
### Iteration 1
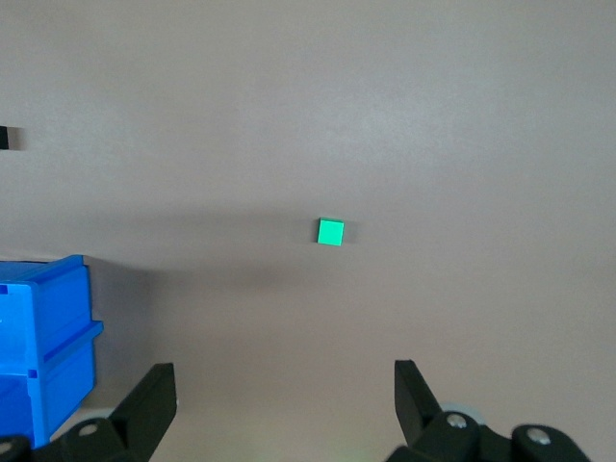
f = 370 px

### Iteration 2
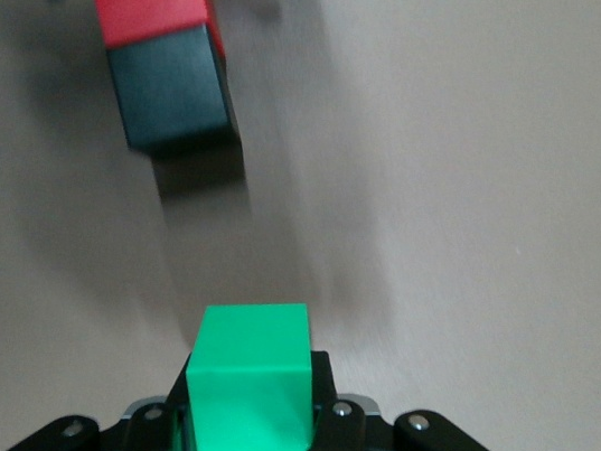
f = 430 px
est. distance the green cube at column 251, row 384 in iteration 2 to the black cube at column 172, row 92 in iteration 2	9.5 centimetres
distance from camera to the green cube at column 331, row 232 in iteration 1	56.4 centimetres
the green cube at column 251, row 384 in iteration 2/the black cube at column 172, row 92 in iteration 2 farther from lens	The black cube
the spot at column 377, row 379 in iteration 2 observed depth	17.9 centimetres
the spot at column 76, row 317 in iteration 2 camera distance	17.3 centimetres
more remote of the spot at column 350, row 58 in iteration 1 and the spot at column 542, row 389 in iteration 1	The spot at column 542, row 389 in iteration 1
